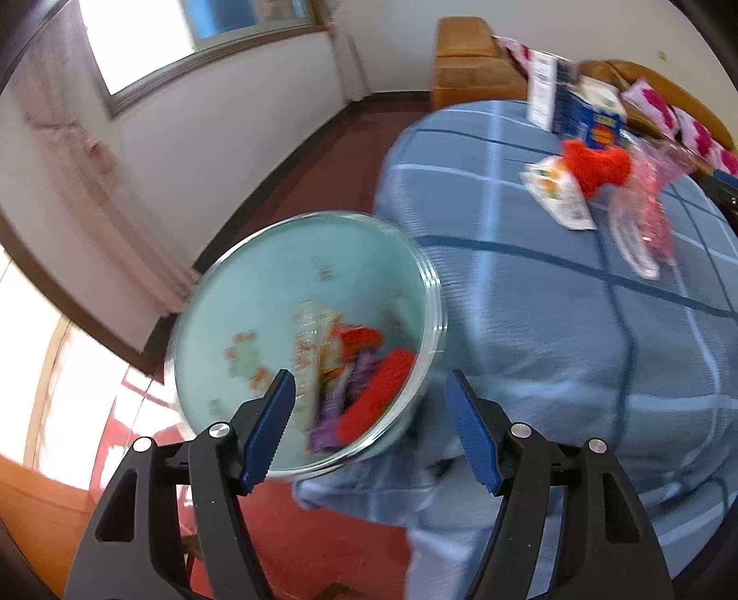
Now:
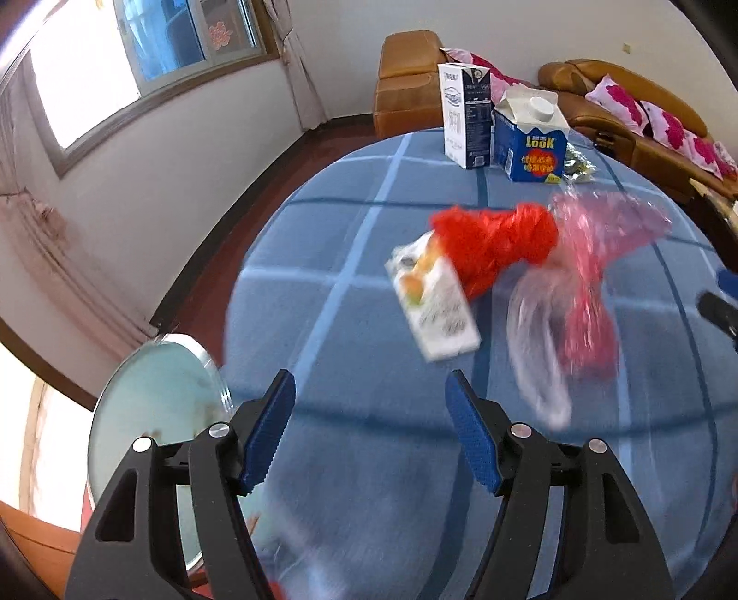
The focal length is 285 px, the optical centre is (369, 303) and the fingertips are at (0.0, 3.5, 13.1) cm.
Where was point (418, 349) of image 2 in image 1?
[560, 224]
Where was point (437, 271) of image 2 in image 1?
[563, 179]
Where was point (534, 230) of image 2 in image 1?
[621, 162]
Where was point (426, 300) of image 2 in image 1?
[558, 195]
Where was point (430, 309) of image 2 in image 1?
[561, 201]
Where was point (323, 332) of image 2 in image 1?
[497, 206]
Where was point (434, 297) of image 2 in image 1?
[563, 195]
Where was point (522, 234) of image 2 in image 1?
[615, 163]
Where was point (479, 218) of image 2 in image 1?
[589, 150]
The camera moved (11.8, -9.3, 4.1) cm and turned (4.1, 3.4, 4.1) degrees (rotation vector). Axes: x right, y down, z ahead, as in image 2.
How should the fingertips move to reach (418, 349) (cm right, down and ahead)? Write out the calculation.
Match in image 1: (560, 224)
Lens distortion: too large to triangulate
Depth: about 17.0 cm
Right of the camera = (x - centre x) * depth / focal length = (418 - 369) * 17.0 / 285 = 2.9 cm
Down from the camera = (y - centre y) * depth / focal length = (349 - 303) * 17.0 / 285 = 2.7 cm
Offset = (right, down, depth) - fingertips = (2.9, 2.7, 17.0) - (0.0, 3.5, 13.1) = (2.9, -0.8, 3.9) cm
Between the fingers? no
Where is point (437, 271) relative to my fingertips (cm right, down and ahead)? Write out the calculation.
Match in image 1: (563, 179)
Lens distortion: too large to triangulate
Depth: about 18.0 cm
Right of the camera = (x - centre x) * depth / focal length = (437 - 369) * 18.0 / 285 = 4.3 cm
Down from the camera = (y - centre y) * depth / focal length = (271 - 303) * 18.0 / 285 = -2.0 cm
Offset = (right, down, depth) - fingertips = (4.3, -2.0, 18.0) - (0.0, 3.5, 13.1) = (4.3, -5.5, 4.9) cm
Between the fingers? no
